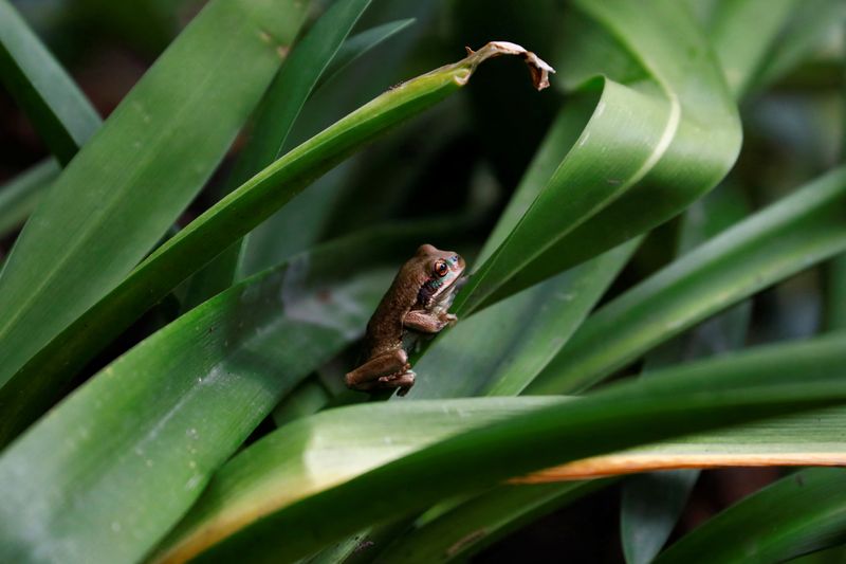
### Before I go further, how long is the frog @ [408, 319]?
4.1 centimetres

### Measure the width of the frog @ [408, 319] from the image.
1.6 centimetres

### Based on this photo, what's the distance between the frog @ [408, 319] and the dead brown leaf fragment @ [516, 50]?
8.6 centimetres

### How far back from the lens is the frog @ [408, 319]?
29.8 centimetres

